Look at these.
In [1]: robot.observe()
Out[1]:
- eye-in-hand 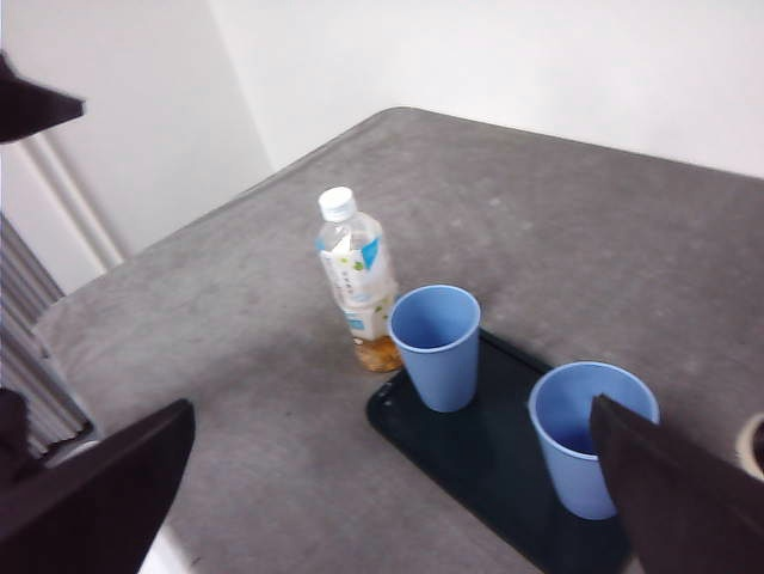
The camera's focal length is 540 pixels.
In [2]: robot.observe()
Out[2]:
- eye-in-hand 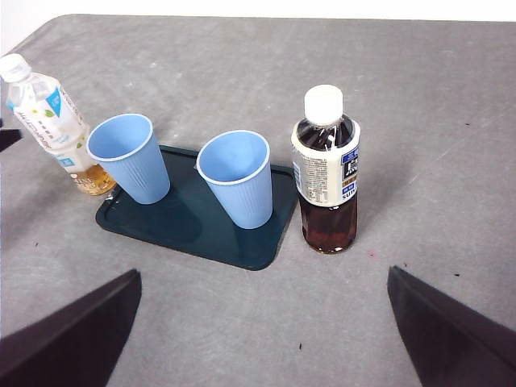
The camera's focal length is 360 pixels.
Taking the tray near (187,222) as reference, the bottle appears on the right side in the photo.
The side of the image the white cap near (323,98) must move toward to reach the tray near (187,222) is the left.
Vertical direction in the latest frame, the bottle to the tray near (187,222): down.
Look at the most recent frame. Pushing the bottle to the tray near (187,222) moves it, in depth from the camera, farther
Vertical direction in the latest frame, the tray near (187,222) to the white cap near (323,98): up.
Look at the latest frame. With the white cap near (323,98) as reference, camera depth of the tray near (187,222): farther.
